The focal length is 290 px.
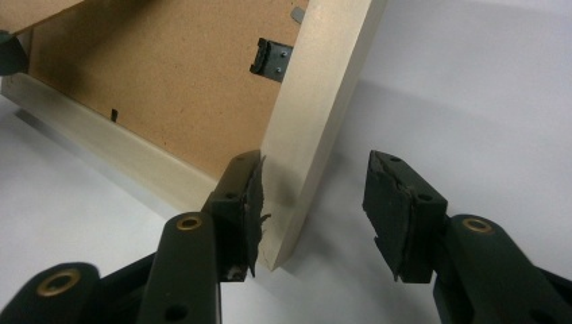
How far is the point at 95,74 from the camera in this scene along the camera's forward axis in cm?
19.7

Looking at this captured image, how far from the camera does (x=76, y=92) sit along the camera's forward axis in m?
0.203

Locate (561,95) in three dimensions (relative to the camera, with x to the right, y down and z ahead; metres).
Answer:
(0.144, -0.035, 0.152)

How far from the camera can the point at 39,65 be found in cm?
22.5

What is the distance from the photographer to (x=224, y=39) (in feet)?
0.515

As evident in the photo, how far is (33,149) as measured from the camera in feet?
0.675

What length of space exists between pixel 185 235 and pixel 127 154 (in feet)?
0.419

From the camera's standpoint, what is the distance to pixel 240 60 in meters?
0.151

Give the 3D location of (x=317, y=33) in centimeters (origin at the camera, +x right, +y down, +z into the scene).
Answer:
(1.0, -4.2, 9.5)

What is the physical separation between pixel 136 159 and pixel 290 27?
11.0cm

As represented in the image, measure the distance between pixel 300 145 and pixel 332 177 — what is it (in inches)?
2.31

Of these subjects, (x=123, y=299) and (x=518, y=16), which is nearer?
(x=123, y=299)

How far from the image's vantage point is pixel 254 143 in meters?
0.142

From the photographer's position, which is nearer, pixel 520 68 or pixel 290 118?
pixel 290 118

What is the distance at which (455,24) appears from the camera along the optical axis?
0.634ft

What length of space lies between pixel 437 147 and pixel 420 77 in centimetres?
5.0

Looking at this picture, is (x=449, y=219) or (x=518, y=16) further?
(x=518, y=16)

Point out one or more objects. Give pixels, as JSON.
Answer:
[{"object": "small dark metal hanger", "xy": [270, 61]}]
